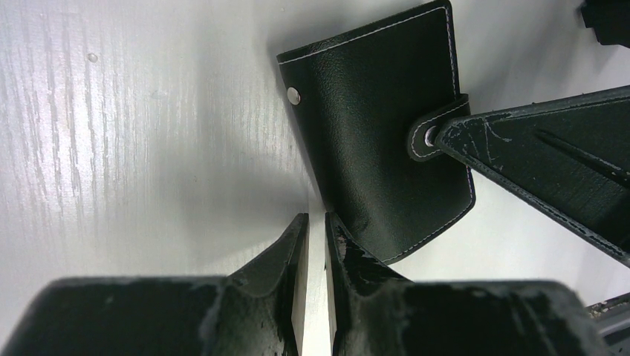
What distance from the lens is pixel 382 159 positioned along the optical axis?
0.14 meters

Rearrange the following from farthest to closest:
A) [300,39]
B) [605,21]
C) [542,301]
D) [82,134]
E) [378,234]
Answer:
[605,21] > [378,234] > [300,39] > [82,134] > [542,301]

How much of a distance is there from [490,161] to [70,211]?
0.16m

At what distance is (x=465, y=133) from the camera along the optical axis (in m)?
0.13

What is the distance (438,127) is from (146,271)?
0.454ft

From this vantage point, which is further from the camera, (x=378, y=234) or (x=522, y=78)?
(x=522, y=78)

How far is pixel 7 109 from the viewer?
9.7 centimetres

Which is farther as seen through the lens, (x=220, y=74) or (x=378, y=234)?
(x=378, y=234)

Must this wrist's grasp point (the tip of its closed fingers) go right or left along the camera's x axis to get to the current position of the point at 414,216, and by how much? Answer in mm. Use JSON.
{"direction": "right", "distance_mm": 48}

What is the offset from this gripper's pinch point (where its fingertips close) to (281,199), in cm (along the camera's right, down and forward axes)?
(-1.5, -1.0, -0.5)

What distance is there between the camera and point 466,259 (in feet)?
0.70

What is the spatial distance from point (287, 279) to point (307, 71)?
75 mm

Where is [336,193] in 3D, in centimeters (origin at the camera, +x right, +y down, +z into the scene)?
(0.7, 0.6, 13.9)

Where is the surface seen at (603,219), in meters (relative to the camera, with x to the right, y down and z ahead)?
(0.098, 0.014, 0.110)

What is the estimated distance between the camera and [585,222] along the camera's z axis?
0.11m

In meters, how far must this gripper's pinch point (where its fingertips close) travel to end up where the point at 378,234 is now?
0.03

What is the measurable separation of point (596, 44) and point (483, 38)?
100 mm

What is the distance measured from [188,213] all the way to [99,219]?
3.0 centimetres

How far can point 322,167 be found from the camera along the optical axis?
13.5 cm

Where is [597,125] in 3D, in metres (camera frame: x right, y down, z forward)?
(0.098, -0.019, 0.113)

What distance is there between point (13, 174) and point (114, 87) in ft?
0.14

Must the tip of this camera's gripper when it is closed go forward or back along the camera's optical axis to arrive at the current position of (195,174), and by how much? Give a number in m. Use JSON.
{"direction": "back", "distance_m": 0.024}

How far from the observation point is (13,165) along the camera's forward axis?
0.334ft

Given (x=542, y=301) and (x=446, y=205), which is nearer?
(x=542, y=301)

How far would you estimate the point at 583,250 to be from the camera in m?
0.28

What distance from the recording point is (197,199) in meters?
0.13

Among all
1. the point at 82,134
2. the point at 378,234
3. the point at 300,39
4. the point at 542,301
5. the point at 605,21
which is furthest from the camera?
the point at 605,21
